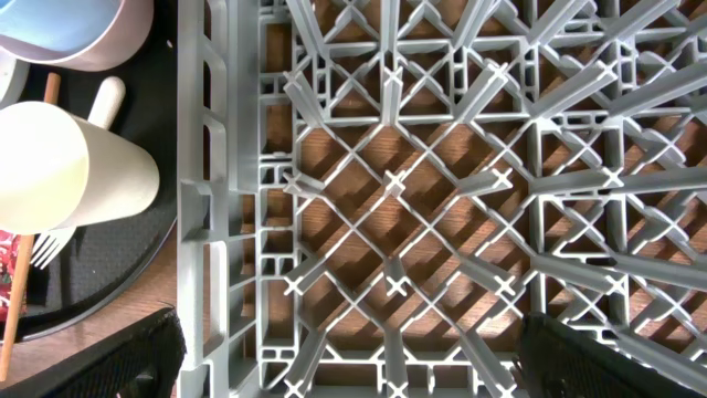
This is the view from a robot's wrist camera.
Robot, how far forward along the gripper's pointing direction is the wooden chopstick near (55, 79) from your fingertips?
23.7 cm

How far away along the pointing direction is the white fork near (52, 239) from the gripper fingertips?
17.7 cm

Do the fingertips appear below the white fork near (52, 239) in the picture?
Yes

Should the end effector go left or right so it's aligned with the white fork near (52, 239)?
Left

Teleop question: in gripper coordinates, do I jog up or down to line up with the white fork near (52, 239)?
Down

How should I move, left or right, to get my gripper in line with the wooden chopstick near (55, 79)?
Left

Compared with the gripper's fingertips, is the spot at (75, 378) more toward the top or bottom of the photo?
Bottom

